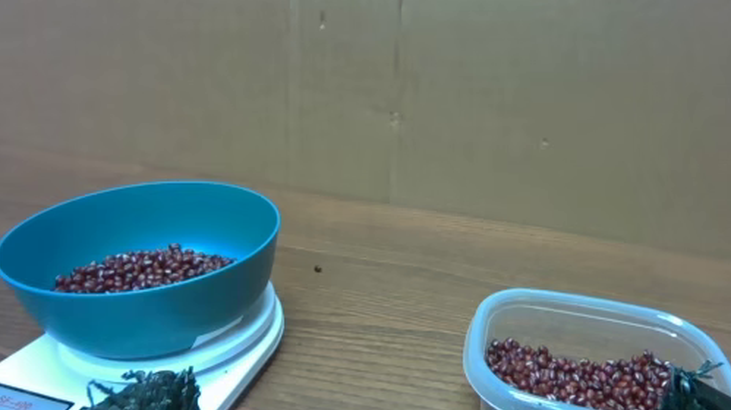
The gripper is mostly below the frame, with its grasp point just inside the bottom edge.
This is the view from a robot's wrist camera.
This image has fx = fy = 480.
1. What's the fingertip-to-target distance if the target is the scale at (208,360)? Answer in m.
0.263
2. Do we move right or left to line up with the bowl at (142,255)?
left
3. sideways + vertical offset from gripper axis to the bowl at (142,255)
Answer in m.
0.232 to the left; 0.109 down
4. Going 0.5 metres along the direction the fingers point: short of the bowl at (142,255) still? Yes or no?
No.
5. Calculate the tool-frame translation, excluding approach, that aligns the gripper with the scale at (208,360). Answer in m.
0.146 to the left; 0.138 down
